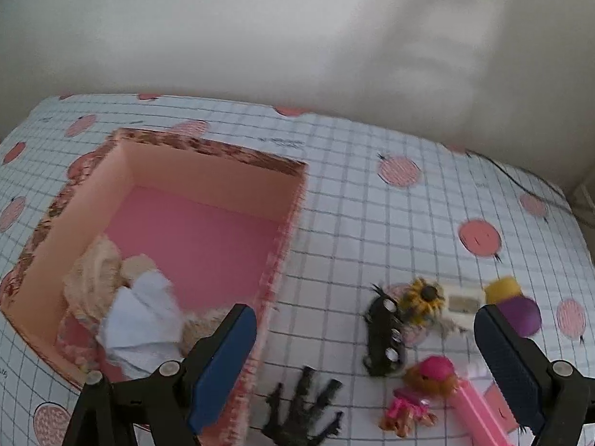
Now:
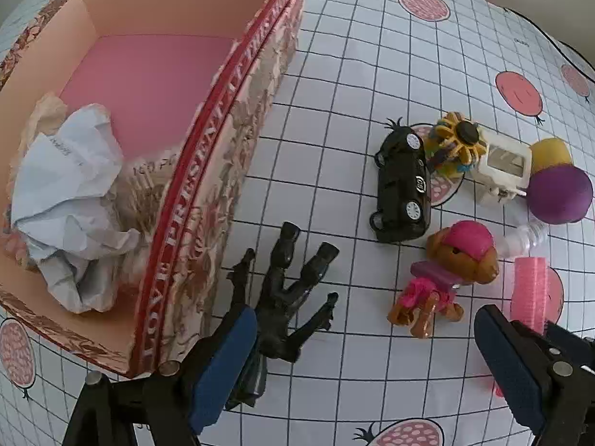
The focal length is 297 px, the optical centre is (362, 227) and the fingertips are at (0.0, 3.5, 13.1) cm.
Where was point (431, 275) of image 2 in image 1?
[407, 395]
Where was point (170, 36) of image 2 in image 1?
[199, 203]
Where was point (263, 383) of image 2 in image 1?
out of view
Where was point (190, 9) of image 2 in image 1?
[217, 187]
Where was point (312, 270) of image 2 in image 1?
[324, 396]
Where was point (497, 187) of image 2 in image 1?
[457, 327]
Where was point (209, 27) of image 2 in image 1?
[233, 203]
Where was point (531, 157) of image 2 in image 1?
[485, 298]
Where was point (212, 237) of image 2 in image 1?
[255, 375]
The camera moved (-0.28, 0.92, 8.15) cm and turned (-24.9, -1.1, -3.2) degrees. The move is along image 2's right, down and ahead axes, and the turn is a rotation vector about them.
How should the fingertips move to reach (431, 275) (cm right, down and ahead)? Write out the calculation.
Same point in image 1: (407, 395)
Lens distortion: too large to triangulate
Depth ≈ 15.7 cm
Right of the camera = (x - centre x) * depth / focal length = (431 - 362) * 15.7 / 297 = 3.6 cm
Down from the camera = (y - centre y) * depth / focal length = (275 - 227) * 15.7 / 297 = 2.5 cm
Offset = (right, down, depth) - fingertips = (3.6, 2.5, 15.7) - (0.0, 3.5, 13.1) = (3.6, -1.0, 2.6) cm
Between the fingers? no
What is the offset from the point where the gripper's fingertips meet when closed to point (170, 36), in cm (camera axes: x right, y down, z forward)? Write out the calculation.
Same point in image 1: (199, 203)
Lens distortion: too large to triangulate
Depth ≈ 17.5 cm
Right of the camera ≈ -16.6 cm
Down from the camera ≈ -16.5 cm
Offset = (right, down, depth) - fingertips = (-16.6, -16.5, 17.5) - (0.0, 3.5, 13.1) = (-16.6, -20.0, 4.4) cm
Between the fingers? no
